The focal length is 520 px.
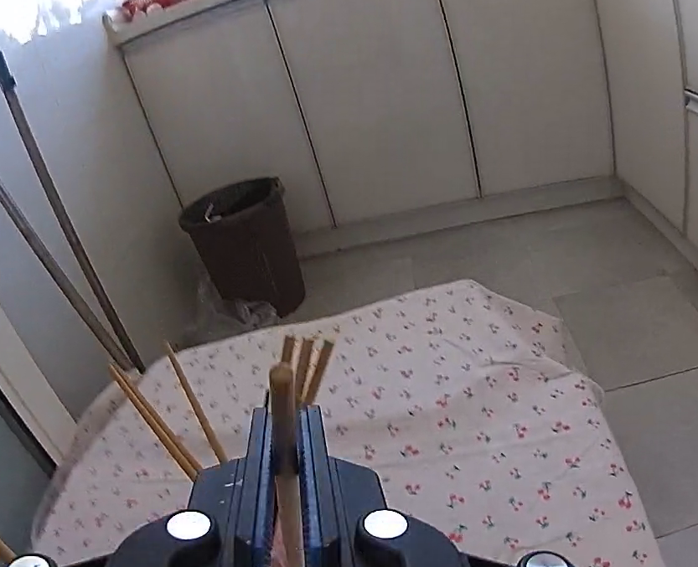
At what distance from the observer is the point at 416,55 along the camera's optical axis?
1.148 meters

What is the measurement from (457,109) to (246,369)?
2.900 ft

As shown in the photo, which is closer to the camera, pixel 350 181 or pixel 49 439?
pixel 49 439

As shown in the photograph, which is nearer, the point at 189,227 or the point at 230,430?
the point at 230,430

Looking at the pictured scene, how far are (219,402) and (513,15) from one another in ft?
3.546

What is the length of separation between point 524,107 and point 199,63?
2.688ft

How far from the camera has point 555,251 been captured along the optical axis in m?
1.197

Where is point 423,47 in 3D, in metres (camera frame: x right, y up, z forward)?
(0.190, 0.562, 1.137)

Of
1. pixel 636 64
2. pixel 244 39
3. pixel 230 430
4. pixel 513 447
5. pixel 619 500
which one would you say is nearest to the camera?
pixel 619 500

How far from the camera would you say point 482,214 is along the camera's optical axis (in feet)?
4.510

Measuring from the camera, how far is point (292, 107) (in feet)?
4.014

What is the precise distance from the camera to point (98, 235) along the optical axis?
37.65 inches

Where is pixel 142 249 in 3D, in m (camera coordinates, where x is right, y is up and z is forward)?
(-0.474, 0.082, 1.126)

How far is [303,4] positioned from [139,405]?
1048 mm

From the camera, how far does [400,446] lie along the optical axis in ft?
1.600

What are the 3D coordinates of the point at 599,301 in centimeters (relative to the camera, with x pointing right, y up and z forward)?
(53.2, -3.3, 100.0)

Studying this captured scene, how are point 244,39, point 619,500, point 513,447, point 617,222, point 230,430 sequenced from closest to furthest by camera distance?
1. point 619,500
2. point 513,447
3. point 230,430
4. point 244,39
5. point 617,222

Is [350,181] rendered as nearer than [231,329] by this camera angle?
No

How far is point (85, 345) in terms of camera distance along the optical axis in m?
0.827

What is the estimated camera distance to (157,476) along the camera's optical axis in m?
0.519

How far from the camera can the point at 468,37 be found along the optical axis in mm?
1120

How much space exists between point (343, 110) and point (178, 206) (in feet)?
1.688

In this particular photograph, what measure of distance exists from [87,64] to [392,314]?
0.902 meters
